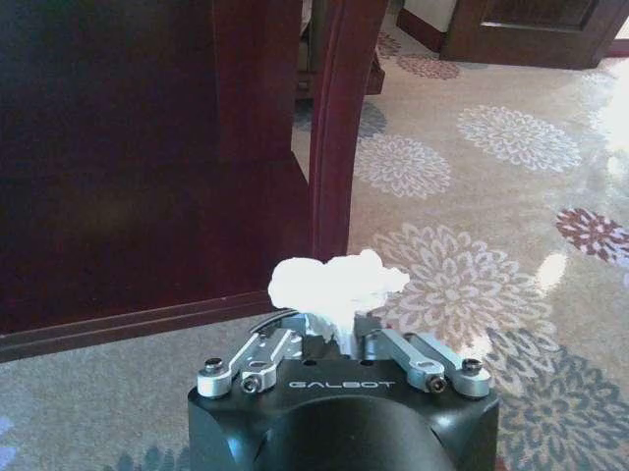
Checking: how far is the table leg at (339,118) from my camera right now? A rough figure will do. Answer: 596 mm.
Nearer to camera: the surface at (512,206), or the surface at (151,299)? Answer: The surface at (151,299).
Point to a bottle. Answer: This image doesn't seem to have a bottle in it.
